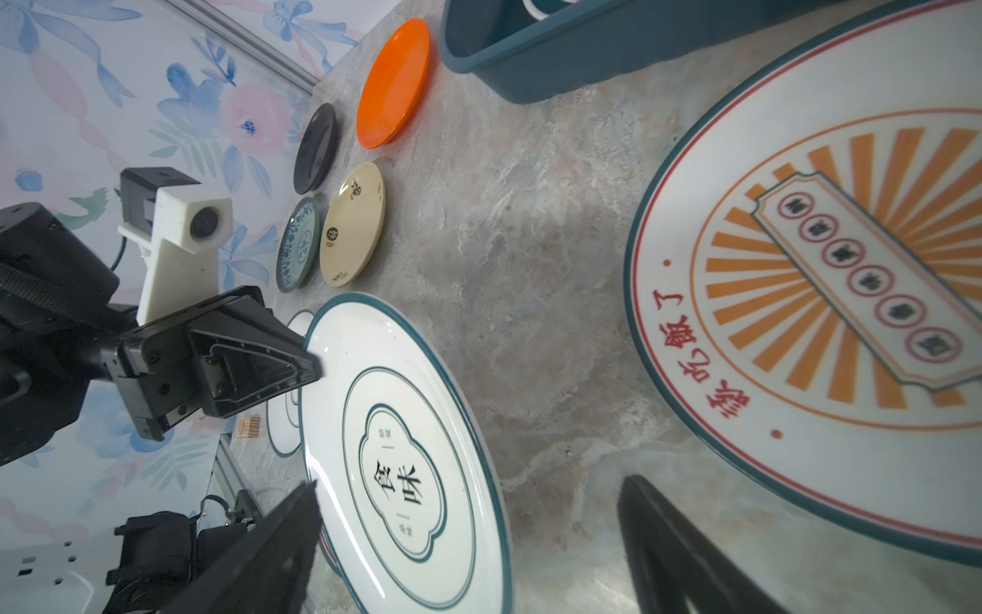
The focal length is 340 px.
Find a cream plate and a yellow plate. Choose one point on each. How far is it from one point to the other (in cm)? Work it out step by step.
Cream plate: at (803, 288), depth ≈ 14.2 cm
Yellow plate: at (356, 214), depth ≈ 46.2 cm
Difference across the image ≈ 30.6 cm
Depth difference = 46.2 − 14.2 = 32.0 cm
Straight-line distance = √(difference across the image² + depth difference²) = √(30.6² + 32.0²) = 44.3 cm
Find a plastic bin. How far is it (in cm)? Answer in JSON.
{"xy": [598, 39], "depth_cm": 18.4}
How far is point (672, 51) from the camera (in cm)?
18.9
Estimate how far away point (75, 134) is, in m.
0.55
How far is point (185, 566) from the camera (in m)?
0.40
